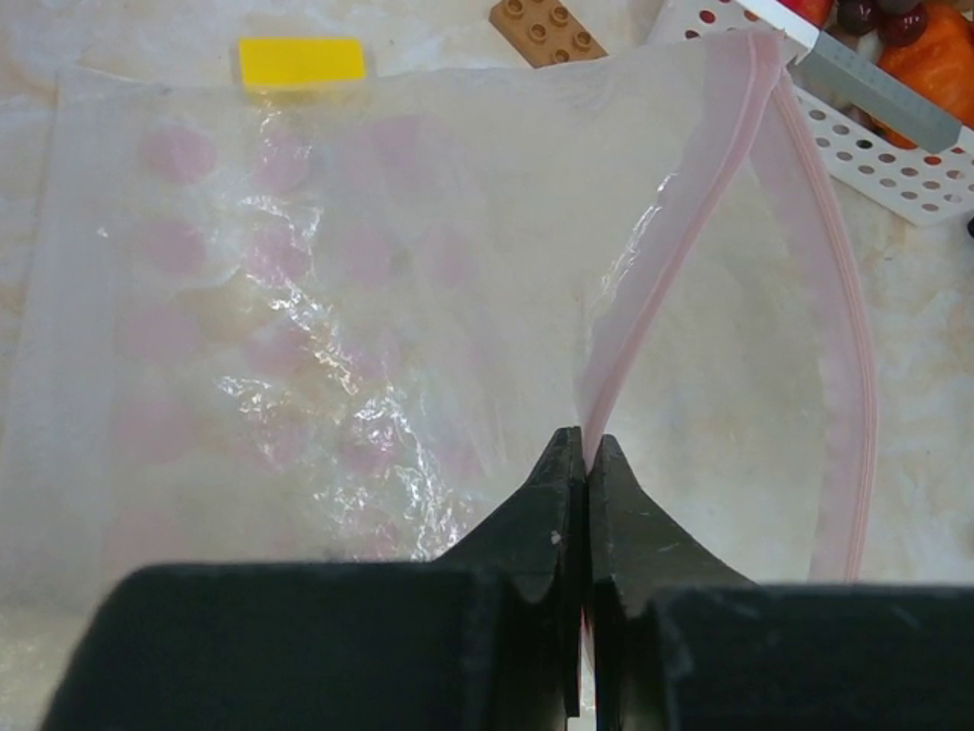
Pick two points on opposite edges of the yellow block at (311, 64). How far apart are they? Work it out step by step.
True size ≈ 5.1 cm
Edges: (239, 64), (364, 64)
Size in the image = 364 − 239 = 125 px
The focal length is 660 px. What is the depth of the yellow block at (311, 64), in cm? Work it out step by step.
Depth = focal length × true size ÷ size in the image = 660 × 5.1 ÷ 125 = 26.9 cm
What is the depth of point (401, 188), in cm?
29.9
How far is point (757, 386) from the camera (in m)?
0.339
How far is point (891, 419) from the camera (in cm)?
36.1
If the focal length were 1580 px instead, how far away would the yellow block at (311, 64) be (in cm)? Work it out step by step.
Depth = focal length × true size ÷ size in the image = 1580 × 5.1 ÷ 125 = 64.5 cm
